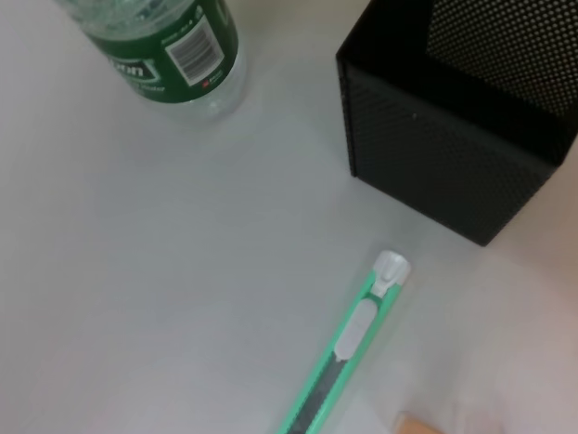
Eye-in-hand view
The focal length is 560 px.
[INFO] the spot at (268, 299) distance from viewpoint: 26.3 cm
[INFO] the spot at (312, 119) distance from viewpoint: 28.5 cm
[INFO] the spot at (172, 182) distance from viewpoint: 28.7 cm
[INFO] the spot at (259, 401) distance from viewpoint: 25.1 cm
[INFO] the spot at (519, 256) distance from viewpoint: 25.2 cm
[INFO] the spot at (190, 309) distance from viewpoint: 26.7 cm
